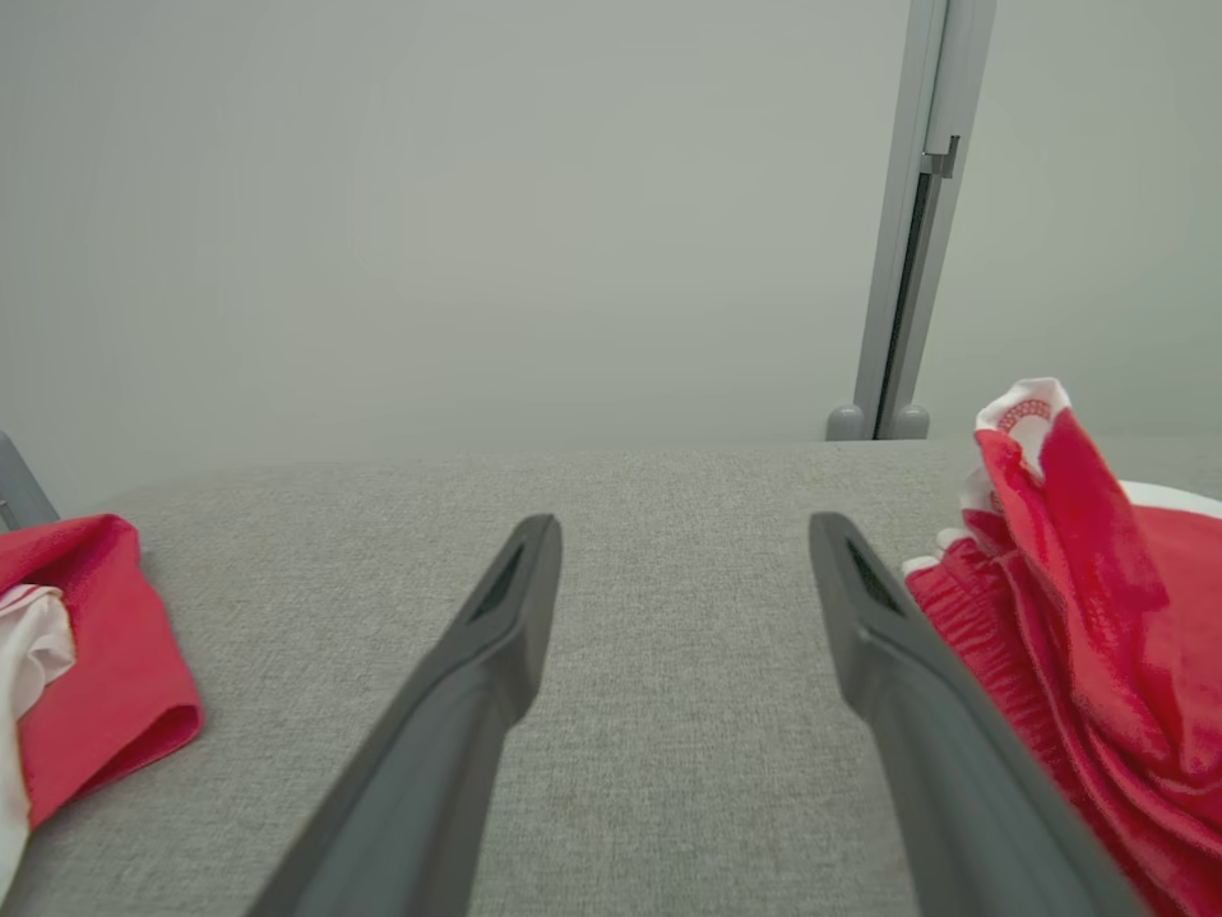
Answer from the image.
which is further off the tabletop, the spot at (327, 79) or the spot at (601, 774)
The spot at (327, 79) is higher.
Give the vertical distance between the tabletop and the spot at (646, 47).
It's 8.8 inches up.
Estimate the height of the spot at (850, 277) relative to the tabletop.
It's 1.2 inches up.
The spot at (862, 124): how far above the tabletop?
It's 6.4 inches up.
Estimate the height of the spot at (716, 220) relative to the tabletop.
It's 3.4 inches up.
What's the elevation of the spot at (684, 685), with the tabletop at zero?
It's 0.0 inches up.
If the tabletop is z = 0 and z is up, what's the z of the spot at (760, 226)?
It's 3.2 inches up.
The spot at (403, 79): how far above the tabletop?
It's 8.2 inches up.
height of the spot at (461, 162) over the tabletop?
Its height is 5.7 inches.
